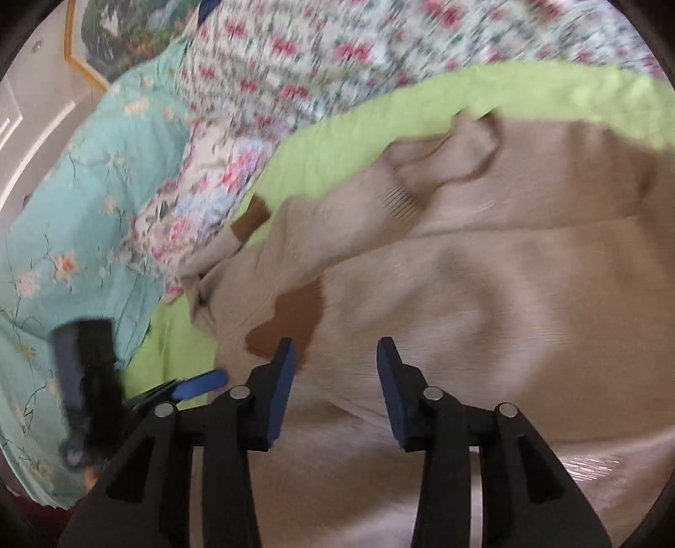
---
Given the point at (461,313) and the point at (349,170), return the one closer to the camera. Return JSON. {"estimate": "point at (461,313)"}
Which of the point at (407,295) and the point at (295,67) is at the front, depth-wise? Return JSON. {"estimate": "point at (407,295)"}
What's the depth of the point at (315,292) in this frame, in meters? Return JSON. {"estimate_m": 0.210}
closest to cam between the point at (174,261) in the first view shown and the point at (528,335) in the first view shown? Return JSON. {"estimate": "point at (528,335) in the first view shown"}
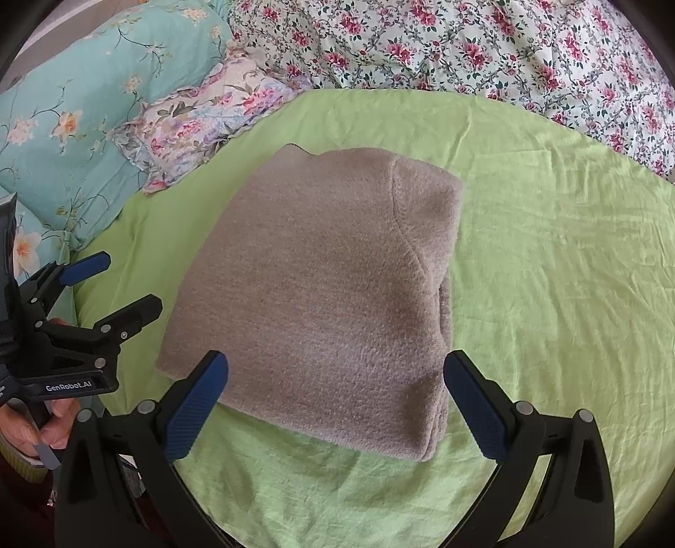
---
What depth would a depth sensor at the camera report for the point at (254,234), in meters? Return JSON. {"estimate_m": 0.218}
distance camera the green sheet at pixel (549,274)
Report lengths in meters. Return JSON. {"estimate_m": 0.207}
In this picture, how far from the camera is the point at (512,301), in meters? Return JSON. {"estimate_m": 0.205}
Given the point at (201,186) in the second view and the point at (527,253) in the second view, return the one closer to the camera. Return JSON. {"estimate": "point at (527,253) in the second view"}
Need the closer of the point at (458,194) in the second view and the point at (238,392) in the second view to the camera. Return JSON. {"estimate": "point at (238,392) in the second view"}
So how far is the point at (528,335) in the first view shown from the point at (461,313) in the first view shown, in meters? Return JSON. {"estimate_m": 0.043}
